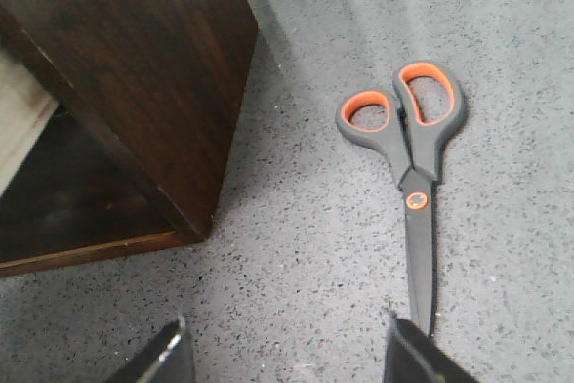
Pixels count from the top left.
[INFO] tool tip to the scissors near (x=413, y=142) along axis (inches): 5.5
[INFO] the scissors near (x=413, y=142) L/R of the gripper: right
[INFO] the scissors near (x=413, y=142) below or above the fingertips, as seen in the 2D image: above
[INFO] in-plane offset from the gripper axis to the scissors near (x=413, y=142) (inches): 2.5 right; 1.0 up
